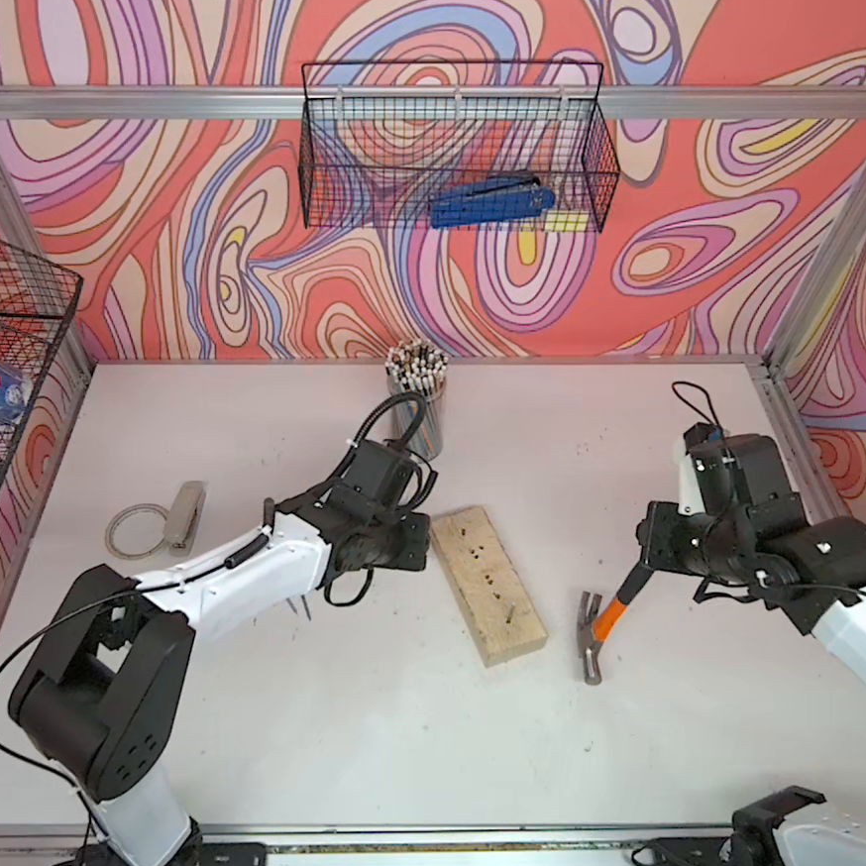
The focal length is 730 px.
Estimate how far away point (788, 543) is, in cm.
53.4
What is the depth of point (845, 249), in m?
1.081
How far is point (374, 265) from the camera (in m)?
1.132
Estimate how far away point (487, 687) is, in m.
0.888
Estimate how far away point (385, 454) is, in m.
0.711
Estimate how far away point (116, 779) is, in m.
0.466
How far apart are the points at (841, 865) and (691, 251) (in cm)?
83.2
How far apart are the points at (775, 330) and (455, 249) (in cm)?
57.5
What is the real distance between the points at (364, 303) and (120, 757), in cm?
84.4
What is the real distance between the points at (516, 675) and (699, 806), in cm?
23.9
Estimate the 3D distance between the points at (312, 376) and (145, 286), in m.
0.305
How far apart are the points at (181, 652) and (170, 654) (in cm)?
1.2
